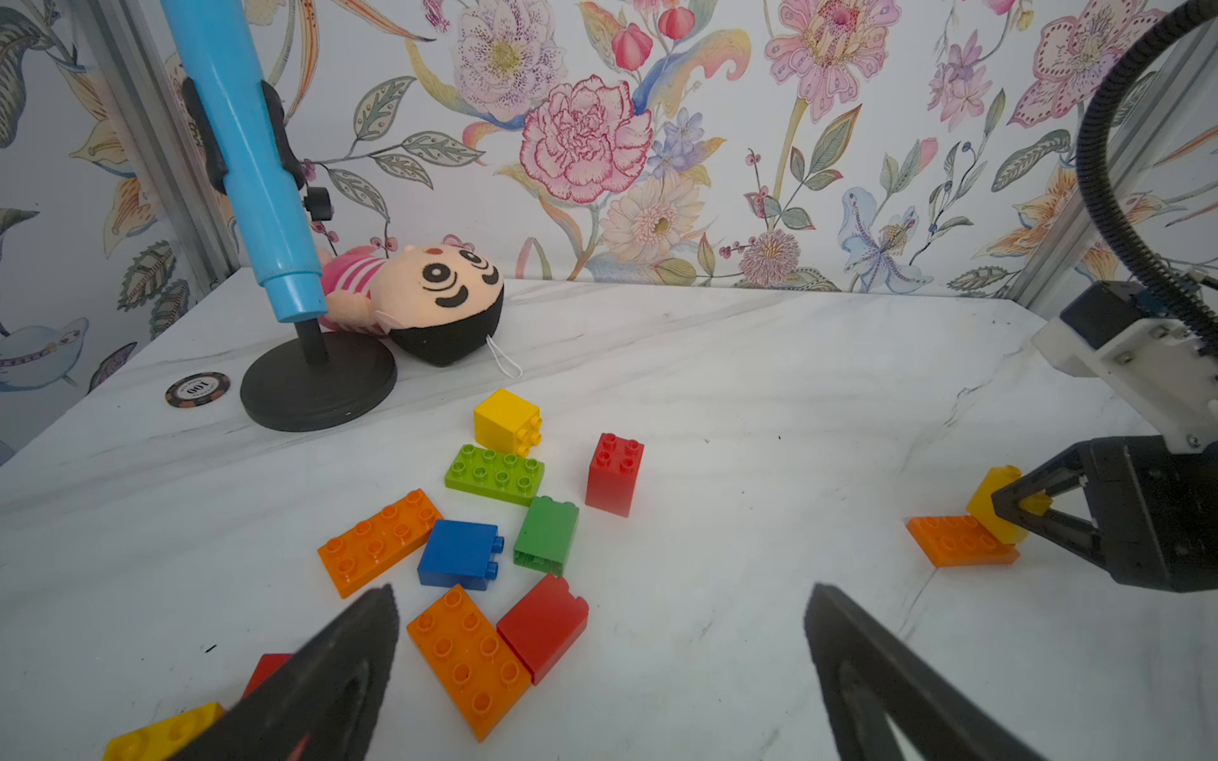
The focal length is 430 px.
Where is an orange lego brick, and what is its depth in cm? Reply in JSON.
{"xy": [476, 664], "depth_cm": 21.0}
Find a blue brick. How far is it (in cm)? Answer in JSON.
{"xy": [463, 545], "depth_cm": 25.0}
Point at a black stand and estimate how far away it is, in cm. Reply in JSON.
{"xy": [323, 376], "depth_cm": 34.6}
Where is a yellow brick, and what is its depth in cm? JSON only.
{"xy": [505, 416], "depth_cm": 31.3}
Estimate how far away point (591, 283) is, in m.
0.611
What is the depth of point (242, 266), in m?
0.526
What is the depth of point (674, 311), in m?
0.534
